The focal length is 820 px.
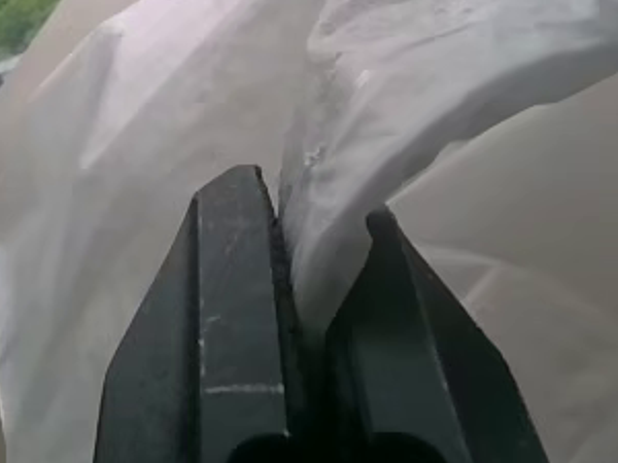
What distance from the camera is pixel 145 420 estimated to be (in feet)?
0.208

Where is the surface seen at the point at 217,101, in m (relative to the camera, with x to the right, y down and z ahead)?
(-0.015, -0.022, 0.135)

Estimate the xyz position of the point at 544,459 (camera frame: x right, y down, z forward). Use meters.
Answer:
(0.017, 0.017, 0.066)

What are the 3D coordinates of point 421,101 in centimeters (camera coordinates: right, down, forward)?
(1.0, -1.1, 7.2)

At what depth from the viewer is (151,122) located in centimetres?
14.6

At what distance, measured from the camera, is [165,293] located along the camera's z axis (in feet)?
0.231

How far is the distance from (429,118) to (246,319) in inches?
0.91

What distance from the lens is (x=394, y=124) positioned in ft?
0.236

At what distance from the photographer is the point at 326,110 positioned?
8.0cm

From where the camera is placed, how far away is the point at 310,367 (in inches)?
2.68

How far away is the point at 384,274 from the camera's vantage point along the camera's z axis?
0.230 ft

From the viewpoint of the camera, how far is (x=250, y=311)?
0.067m

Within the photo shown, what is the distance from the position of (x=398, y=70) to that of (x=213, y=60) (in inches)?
2.56

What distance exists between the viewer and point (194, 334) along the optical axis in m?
0.067
